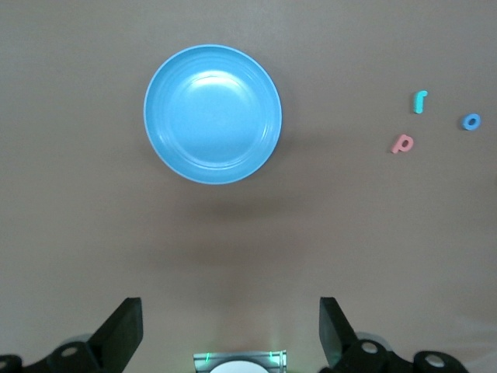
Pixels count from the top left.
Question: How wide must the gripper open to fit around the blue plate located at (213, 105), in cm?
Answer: about 19.7cm

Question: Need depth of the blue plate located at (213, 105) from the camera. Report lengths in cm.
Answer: about 44.4cm

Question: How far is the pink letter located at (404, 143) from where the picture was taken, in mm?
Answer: about 476mm

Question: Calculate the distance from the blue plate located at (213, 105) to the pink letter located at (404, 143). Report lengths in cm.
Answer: about 30.7cm

